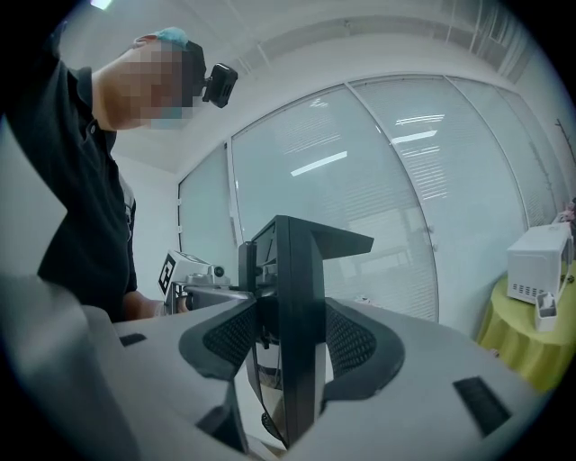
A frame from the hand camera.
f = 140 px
Please compute the straight-line distance between the surface at column 211, row 221 and the surface at column 394, row 174. I need it in centimetres. Format: JSON
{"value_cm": 131.2}
what's the real distance the surface at column 330, row 202 to the surface at column 364, row 113
I need it in centimetres. Format: JSON
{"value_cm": 66.1}
Taking depth into account, what's the distance between the surface at column 346, row 222 and the surface at column 236, row 134 in centimetres? Format: JSON
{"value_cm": 119.3}
From the viewpoint of this shot, is the surface at column 346, row 222 under 50 centimeters away? Format: JSON
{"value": false}
What depth would a depth sensor at the camera report for the surface at column 236, row 134 in centimetres? Format: JSON
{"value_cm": 103.4}
Please verify whether the lens is less than 160 centimeters from the surface at column 330, row 202. Format: JSON
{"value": true}
Is it the surface at column 364, row 113 or the surface at column 211, row 221 that's closer to the camera? Format: JSON
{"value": "surface at column 364, row 113"}
is the camera less than 40 centimeters away from the surface at column 330, row 175
Format: JSON
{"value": false}
